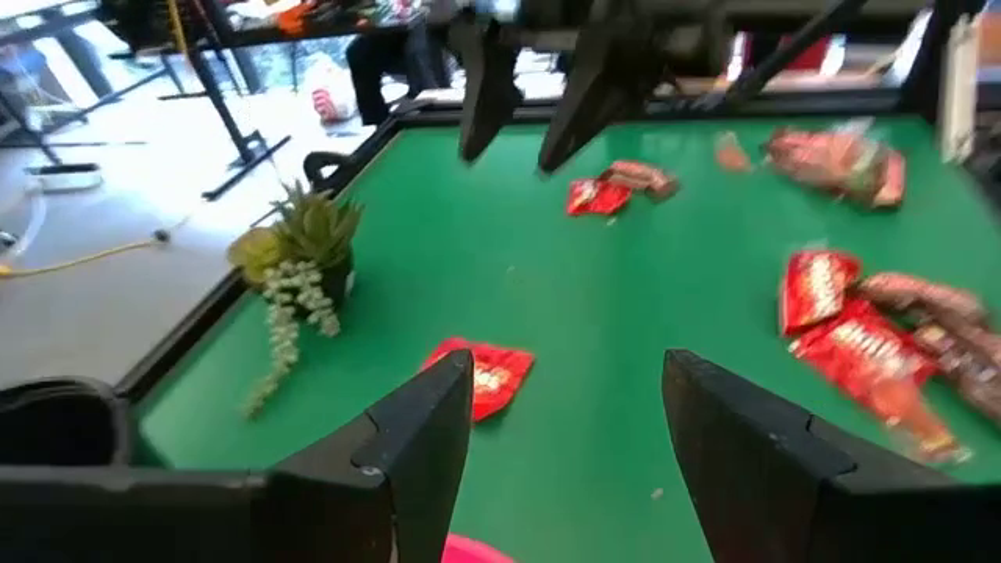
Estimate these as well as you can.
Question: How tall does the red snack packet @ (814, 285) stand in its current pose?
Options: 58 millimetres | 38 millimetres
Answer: 38 millimetres

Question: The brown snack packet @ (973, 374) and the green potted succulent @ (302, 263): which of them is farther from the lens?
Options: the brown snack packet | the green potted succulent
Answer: the green potted succulent

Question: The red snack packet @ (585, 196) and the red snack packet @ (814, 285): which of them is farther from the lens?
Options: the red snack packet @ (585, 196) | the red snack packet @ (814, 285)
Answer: the red snack packet @ (585, 196)

